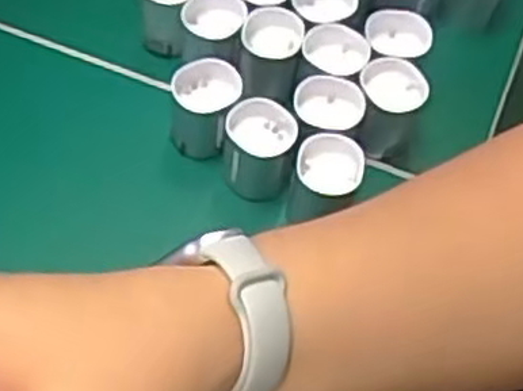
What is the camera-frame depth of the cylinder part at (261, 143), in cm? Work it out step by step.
Edges: (261, 97), (261, 201)
Real span across the view ≈ 4.6 cm
Apparent span = 201 - 97 = 104 px
Focal length ≈ 880 px
Distance from the camera = focal length × real span / apparent span = 880 × 4.6 / 104 = 38.9 cm
